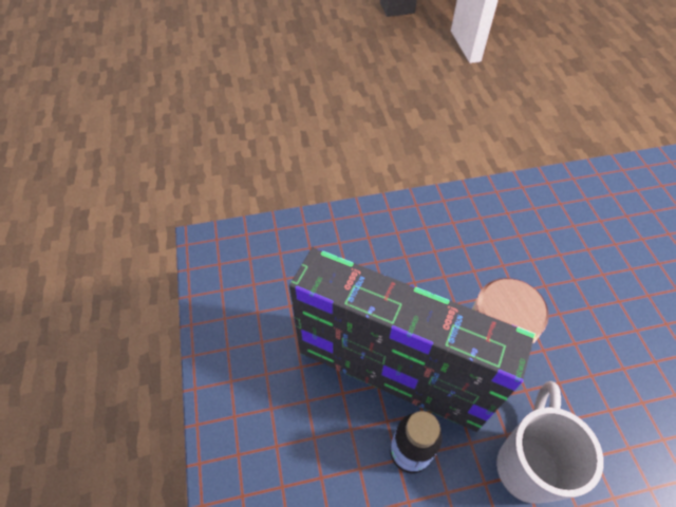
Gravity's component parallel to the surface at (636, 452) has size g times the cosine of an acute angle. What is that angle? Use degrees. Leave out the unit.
90
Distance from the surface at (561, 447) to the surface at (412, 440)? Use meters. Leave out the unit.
0.18
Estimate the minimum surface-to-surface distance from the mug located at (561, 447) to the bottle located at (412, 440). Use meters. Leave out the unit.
0.07
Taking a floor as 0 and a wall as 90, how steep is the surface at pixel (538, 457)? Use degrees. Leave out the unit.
0
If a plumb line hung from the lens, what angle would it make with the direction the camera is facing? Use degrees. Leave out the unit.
34
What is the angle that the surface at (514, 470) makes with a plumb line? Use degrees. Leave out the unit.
3
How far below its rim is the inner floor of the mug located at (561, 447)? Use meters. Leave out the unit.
0.09
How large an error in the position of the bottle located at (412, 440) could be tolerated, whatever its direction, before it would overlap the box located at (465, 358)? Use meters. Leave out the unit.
0.03
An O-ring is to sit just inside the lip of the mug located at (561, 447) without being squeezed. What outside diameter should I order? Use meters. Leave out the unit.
0.07
